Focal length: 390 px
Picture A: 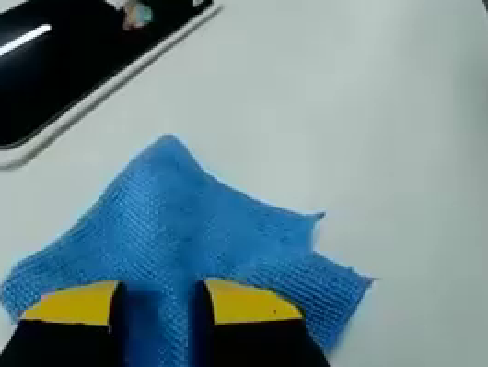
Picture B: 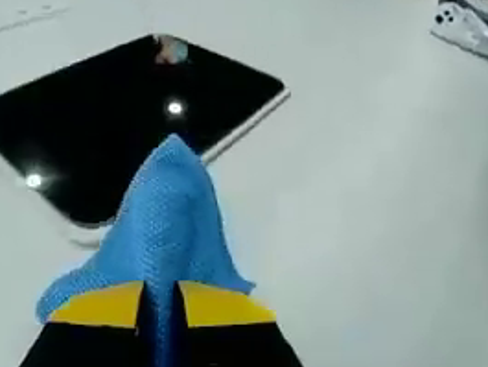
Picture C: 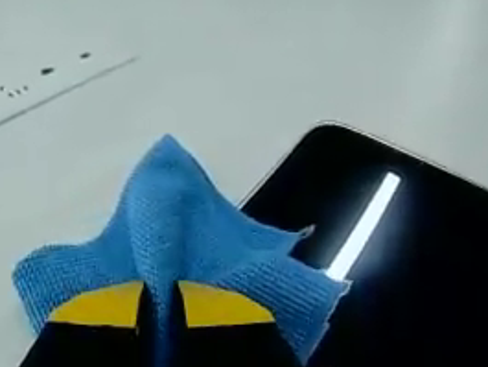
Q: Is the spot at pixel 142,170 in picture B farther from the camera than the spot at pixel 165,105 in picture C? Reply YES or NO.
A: NO.
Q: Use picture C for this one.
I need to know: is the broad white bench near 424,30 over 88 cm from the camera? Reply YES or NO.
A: NO.
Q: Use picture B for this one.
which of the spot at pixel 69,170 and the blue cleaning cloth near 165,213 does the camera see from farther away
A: spot at pixel 69,170
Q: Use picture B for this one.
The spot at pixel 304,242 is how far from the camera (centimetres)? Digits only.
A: 21.9
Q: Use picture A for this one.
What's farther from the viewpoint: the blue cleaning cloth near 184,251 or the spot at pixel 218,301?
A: blue cleaning cloth near 184,251
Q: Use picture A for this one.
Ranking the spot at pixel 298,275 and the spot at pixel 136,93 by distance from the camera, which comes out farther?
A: spot at pixel 136,93
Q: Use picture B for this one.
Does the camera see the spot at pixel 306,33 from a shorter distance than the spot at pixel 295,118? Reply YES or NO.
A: NO.
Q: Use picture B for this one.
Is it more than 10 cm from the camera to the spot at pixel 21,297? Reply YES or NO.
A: YES.
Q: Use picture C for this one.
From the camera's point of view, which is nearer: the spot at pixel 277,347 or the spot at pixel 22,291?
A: spot at pixel 277,347
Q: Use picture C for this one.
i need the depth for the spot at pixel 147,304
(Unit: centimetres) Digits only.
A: 11.0
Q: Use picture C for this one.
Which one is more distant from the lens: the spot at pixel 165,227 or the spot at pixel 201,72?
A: spot at pixel 201,72
